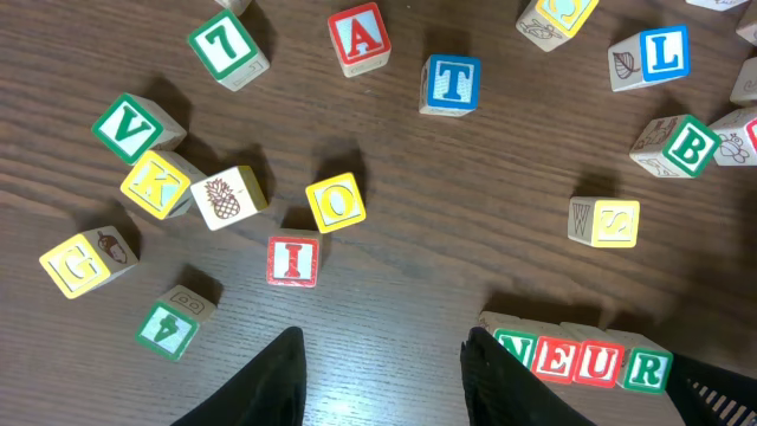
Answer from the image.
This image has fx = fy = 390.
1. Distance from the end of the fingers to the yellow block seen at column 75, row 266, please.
219 millimeters
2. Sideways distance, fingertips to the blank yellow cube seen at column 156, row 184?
Left by 129 millimeters
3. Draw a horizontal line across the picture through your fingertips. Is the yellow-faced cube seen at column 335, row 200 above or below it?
Above
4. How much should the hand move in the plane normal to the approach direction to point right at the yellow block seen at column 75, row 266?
Left by 179 millimeters; down by 54 millimeters
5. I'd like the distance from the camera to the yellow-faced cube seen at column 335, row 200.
228 millimeters
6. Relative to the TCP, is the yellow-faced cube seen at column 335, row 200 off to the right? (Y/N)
N
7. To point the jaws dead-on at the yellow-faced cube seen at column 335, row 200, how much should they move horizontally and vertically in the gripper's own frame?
Left by 27 millimeters; down by 21 millimeters
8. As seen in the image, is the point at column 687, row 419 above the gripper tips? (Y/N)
N
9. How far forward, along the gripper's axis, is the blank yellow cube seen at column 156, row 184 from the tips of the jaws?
134 millimeters
